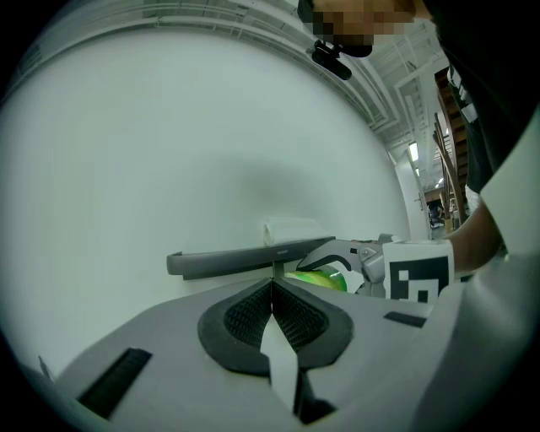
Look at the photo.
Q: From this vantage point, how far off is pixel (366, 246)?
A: About 0.129 meters from the camera.
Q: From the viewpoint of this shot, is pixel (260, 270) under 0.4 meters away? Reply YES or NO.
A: YES.
